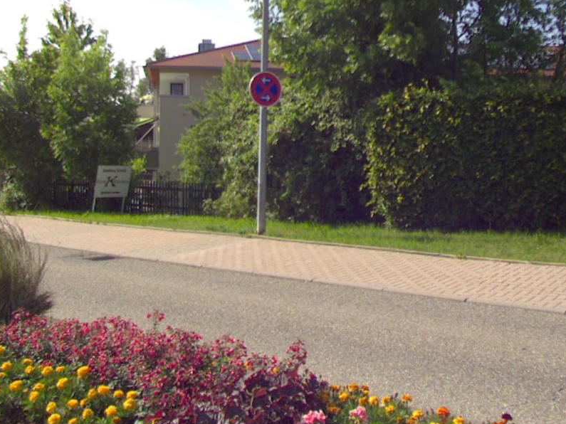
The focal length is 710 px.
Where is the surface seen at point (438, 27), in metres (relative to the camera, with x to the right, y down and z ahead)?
(2.72, -3.15, 12.33)

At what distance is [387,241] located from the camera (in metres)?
11.7

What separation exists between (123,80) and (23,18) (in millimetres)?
3366

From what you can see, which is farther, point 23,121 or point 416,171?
point 23,121

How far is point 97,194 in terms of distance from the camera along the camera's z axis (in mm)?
19445

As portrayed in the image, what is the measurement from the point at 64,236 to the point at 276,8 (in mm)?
6841

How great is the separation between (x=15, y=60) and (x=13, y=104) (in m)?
1.59

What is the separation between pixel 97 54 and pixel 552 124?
43.3 feet

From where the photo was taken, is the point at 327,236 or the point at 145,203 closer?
the point at 327,236

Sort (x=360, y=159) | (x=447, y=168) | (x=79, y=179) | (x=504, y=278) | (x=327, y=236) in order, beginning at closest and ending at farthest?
(x=504, y=278) → (x=447, y=168) → (x=327, y=236) → (x=360, y=159) → (x=79, y=179)

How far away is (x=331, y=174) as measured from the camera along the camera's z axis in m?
14.0

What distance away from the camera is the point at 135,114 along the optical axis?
63.5 ft

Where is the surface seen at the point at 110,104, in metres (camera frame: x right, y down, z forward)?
(-4.90, -2.97, 19.79)

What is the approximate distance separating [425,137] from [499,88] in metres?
2.10

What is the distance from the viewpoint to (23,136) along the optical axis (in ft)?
63.8

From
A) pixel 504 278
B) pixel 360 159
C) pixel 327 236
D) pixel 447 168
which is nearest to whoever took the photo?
pixel 504 278

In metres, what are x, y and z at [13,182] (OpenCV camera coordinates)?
(-7.57, -0.80, 19.69)

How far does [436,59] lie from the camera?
1338cm

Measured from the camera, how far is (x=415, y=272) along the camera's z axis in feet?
30.9

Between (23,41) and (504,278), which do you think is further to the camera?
(23,41)

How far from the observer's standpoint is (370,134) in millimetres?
12434

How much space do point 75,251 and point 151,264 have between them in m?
2.59

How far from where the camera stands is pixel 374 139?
537 inches
